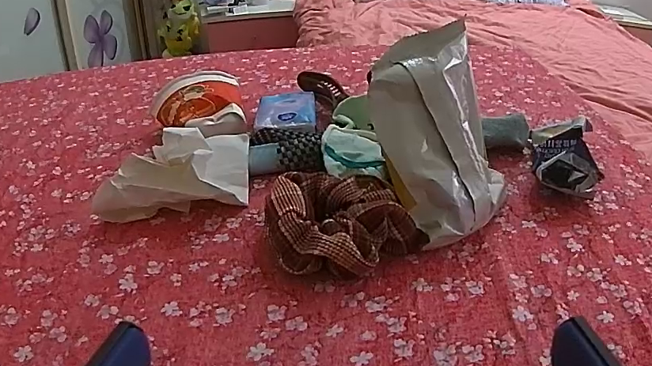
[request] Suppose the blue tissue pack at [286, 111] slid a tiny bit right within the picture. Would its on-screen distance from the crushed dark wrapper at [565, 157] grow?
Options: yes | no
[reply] no
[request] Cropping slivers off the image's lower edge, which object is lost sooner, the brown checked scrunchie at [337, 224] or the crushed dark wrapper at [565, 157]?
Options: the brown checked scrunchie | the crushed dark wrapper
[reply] the brown checked scrunchie
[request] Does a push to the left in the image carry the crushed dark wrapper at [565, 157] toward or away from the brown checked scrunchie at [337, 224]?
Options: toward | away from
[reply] toward
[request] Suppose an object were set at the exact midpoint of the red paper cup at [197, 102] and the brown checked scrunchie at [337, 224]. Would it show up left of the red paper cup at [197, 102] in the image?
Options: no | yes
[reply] no
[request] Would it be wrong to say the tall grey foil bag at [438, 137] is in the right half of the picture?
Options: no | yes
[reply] no
